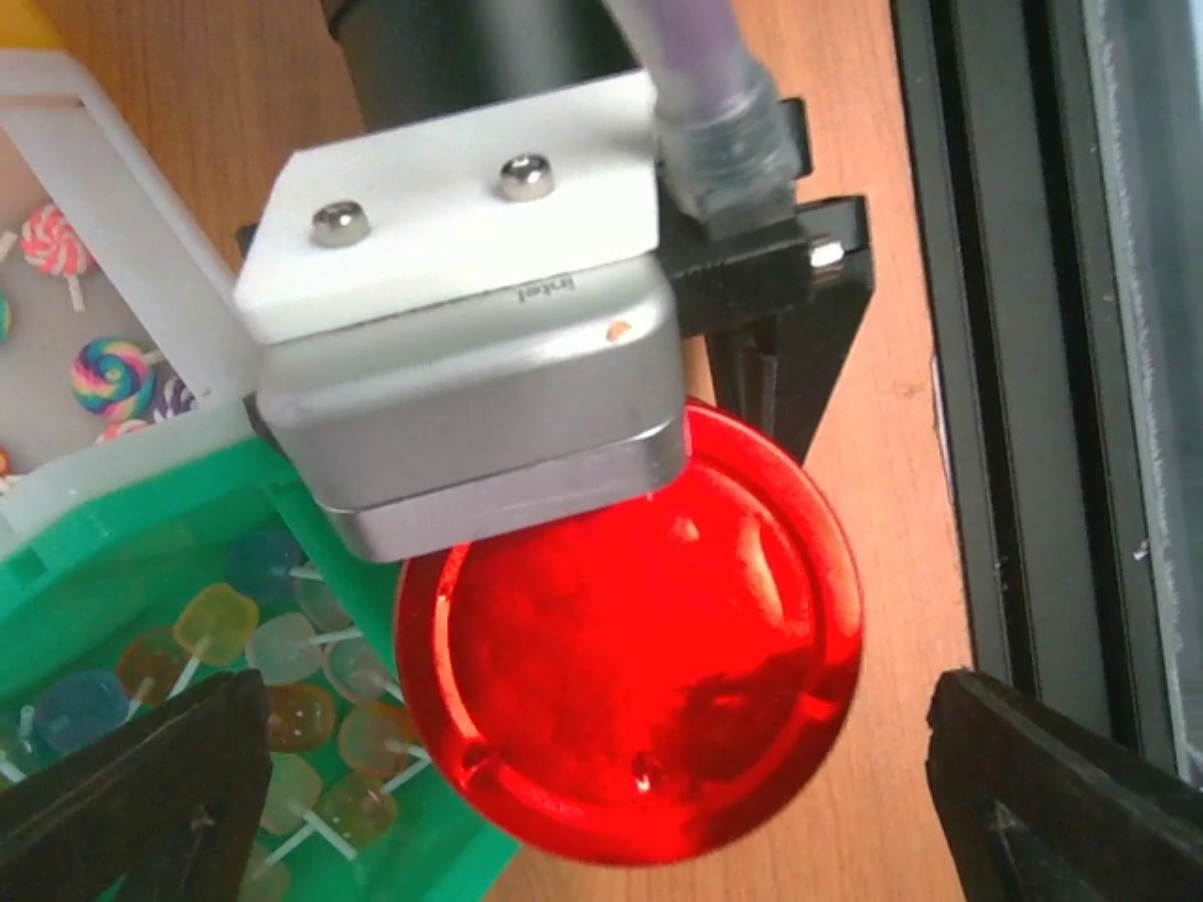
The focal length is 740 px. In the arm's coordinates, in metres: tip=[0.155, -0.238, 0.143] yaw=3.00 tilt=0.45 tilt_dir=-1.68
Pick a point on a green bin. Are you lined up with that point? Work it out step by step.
Green bin: at (113, 545)
Spot straight below the gripper: (600, 714)
Gap right in the image ≈ -0.108 m
Gap up in the image ≈ 0.015 m
Image right, in the arm's axes = (cos(yaw), sin(yaw)) = (cos(3.00), sin(3.00)) = (-0.990, 0.141)
Image up, in the arm's axes = (-sin(yaw), cos(yaw)) = (-0.141, -0.990)
Move = gap right × image right + gap up × image up = -0.108 × (-0.990, 0.141) + 0.015 × (-0.141, -0.990) = (0.105, -0.030) m
New position = tip + move = (0.155, -0.238) + (0.105, -0.030) = (0.260, -0.268) m
Length of the move = √(0.105² + (-0.030)²) = 0.109 m
Lined up (within 0.02 m)? 0.109 ≥ 0.02, so no
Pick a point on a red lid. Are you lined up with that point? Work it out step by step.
Red lid: at (630, 649)
Spot straight below the gripper: (600, 714)
Gap right in the image ≈ 0.004 m
Gap up in the image ≈ 0.009 m
Image right, in the arm's axes = (cos(yaw), sin(yaw)) = (cos(3.00), sin(3.00)) = (-0.990, 0.141)
Image up, in the arm's axes = (-sin(yaw), cos(yaw)) = (-0.141, -0.990)
Move = gap right × image right + gap up × image up = 0.004 × (-0.990, 0.141) + 0.009 × (-0.141, -0.990) = (-0.005, -0.008) m
New position = tip + move = (0.155, -0.238) + (-0.005, -0.008) = (0.150, -0.246) m
Length of the move = √((-0.005)² + (-0.008)²) = 0.009 m
Lined up (within 0.02 m)? 0.009 < 0.02, so yes
